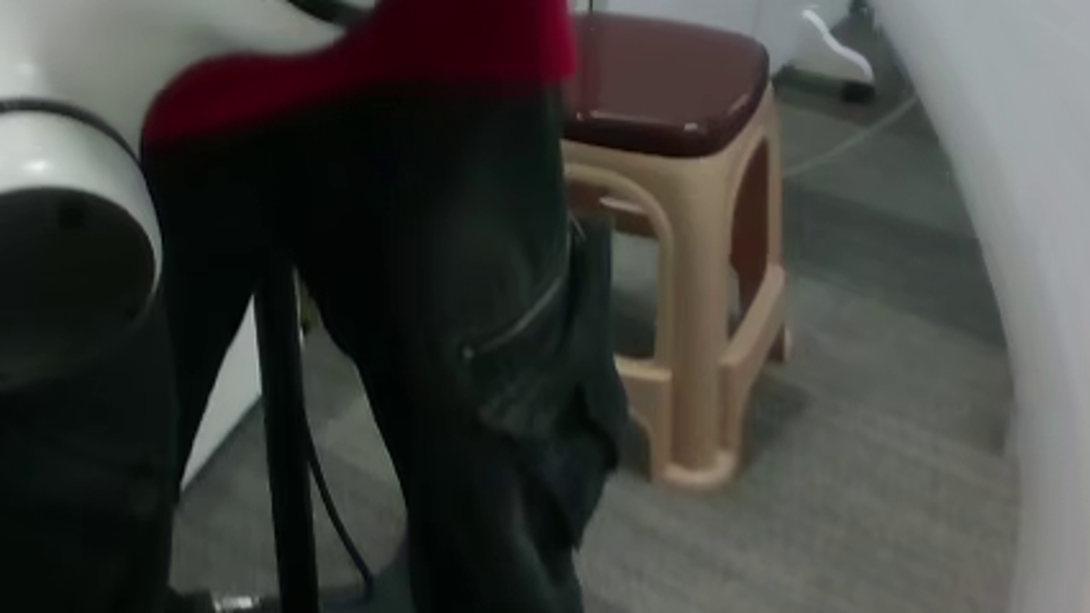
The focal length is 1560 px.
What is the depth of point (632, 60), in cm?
181.6
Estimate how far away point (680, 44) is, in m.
1.839
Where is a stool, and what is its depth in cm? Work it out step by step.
Location: (670, 242)
Edge pixels: (667, 22), (684, 485)
Apparent size = sqrt((684 - 667)^2 + (485 - 22)^2) = 463 px
Actual size: about 55.0 cm
Depth = focal length * actual size / apparent size = 1560 * 55.0 / 463 = 185.3 cm
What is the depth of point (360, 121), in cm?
95.0
